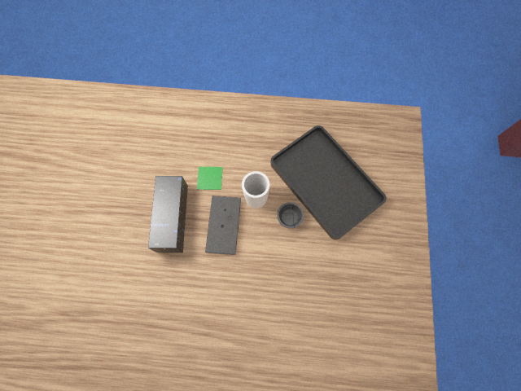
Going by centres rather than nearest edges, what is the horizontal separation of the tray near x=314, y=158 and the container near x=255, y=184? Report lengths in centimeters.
14.4
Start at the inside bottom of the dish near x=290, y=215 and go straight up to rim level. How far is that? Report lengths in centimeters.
1.6
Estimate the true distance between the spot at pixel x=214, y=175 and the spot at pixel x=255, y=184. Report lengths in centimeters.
9.1
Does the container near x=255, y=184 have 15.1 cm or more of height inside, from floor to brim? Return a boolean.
false
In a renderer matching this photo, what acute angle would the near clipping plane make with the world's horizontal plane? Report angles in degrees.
18
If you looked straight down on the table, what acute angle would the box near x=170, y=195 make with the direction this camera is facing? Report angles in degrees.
1
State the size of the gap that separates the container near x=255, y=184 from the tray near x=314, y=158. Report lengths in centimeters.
4.2
